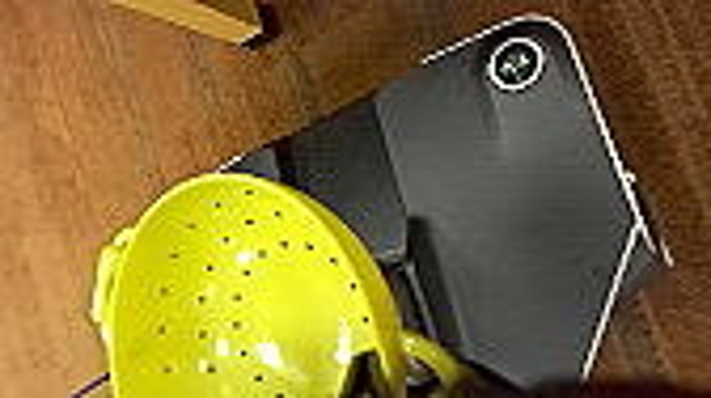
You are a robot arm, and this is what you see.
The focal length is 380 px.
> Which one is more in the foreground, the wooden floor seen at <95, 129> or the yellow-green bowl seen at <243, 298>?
the yellow-green bowl
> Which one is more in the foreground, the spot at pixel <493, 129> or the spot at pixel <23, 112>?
the spot at pixel <493, 129>
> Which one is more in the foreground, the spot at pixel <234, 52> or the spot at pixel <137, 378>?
the spot at pixel <137, 378>
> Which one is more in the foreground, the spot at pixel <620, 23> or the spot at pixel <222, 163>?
the spot at pixel <620, 23>
